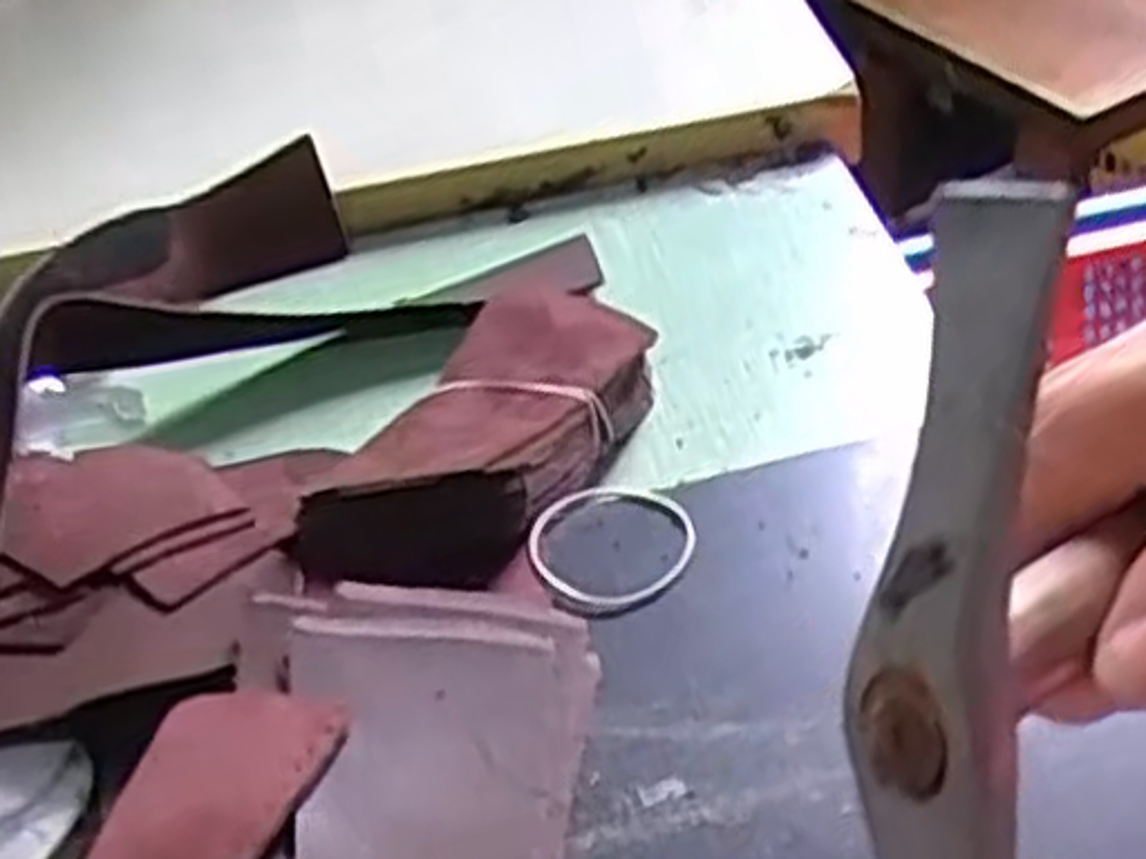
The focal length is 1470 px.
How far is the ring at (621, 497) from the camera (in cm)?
45.7
